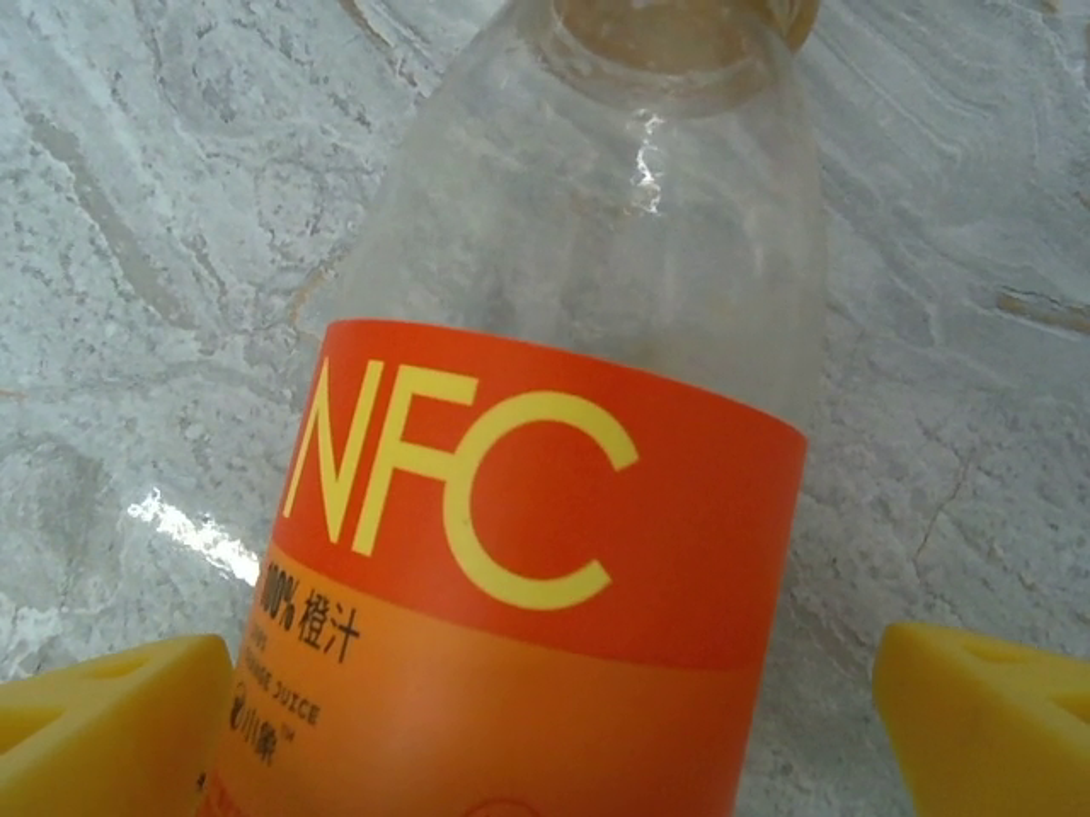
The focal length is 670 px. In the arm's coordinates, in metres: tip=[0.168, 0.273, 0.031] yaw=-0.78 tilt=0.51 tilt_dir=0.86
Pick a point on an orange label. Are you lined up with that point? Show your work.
Orange label: at (545, 547)
Spot straight below the gripper: (554, 660)
Offset right in the image ≈ 0.000 m
Offset up in the image ≈ 0.020 m
Image right, in the arm's axes = (cos(yaw), sin(yaw)) = (cos(-0.78), sin(-0.78)) = (0.711, -0.703)
Image up, in the arm's axes = (-sin(yaw), cos(yaw)) = (0.703, 0.711)
Move = offset right × image right + offset up × image up = 0.000 × (0.711, -0.703) + 0.020 × (0.703, 0.711) = (0.014, 0.014) m
Goal = tip + move = (0.168, 0.273) + (0.014, 0.014) = (0.182, 0.287) m
Length of the move = √(0.014² + 0.014²) = 0.01980 m
Lined up (within 0.02 m)? 0.01980 < 0.02, so yes
